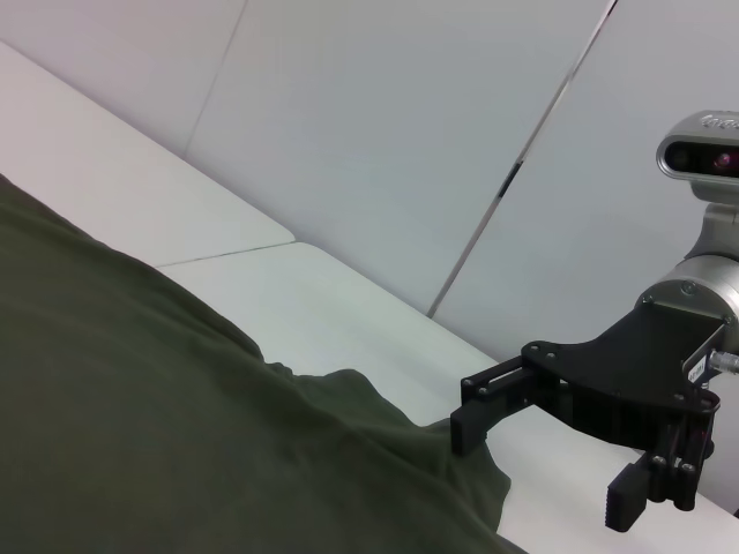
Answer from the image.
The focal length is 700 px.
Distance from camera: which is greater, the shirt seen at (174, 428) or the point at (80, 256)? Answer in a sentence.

Measured from the camera, the farther of the shirt seen at (174, 428) and the point at (80, 256) is the point at (80, 256).

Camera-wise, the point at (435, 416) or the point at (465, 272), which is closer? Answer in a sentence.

Of the point at (435, 416) and the point at (465, 272), the one in front from the camera's view is the point at (435, 416).

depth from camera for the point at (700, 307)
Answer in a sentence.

The image puts the point at (700, 307) at a depth of 37.3 cm.

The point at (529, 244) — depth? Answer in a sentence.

In camera coordinates, the point at (529, 244) has a depth of 75.8 cm.

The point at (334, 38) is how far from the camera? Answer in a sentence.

The range from the camera to the point at (334, 38) is 80.6 cm.

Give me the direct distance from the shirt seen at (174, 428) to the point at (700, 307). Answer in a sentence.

distance from the shirt seen at (174, 428) to the point at (700, 307) is roughly 29.6 cm

